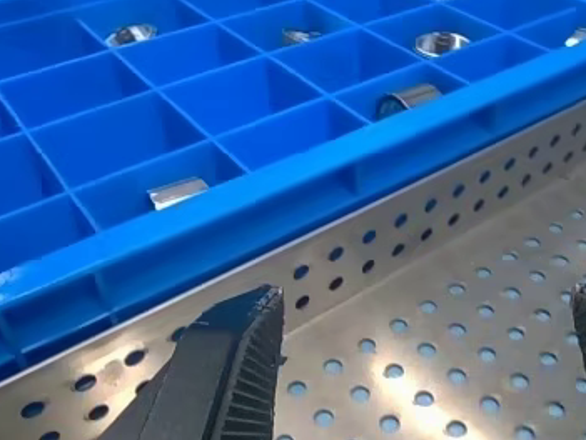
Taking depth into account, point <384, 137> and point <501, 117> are 6.4 centimetres apart.
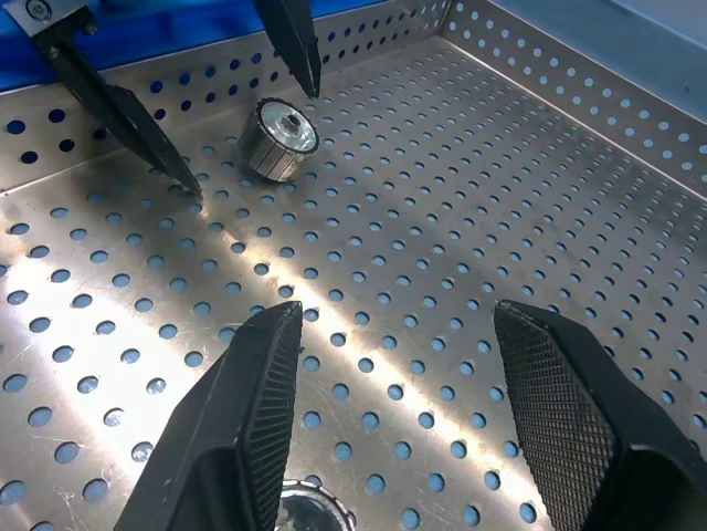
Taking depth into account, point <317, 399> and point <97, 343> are 8.6 centimetres apart.
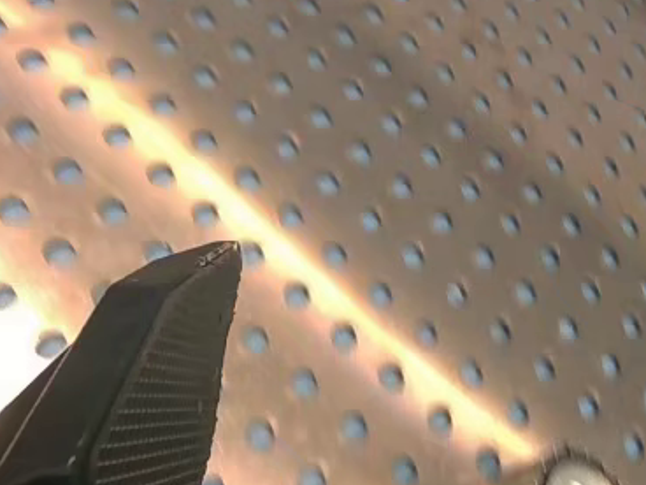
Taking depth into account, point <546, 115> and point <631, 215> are 5.3 centimetres apart.
